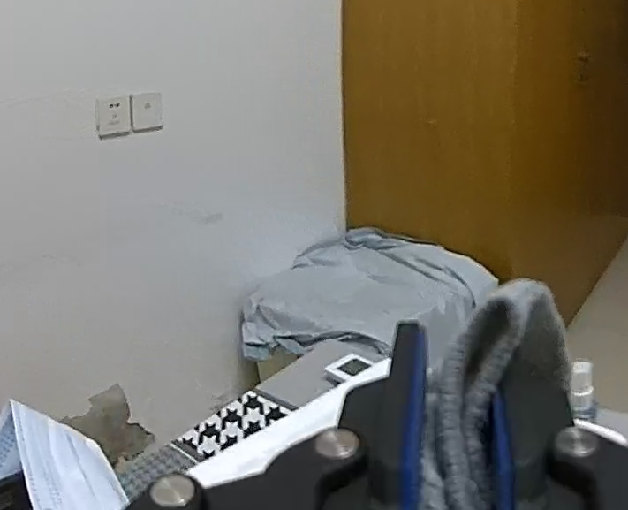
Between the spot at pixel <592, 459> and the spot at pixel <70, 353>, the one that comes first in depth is the spot at pixel <592, 459>.
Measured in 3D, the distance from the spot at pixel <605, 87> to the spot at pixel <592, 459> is 2489 mm.
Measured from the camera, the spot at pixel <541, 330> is 93 mm away.
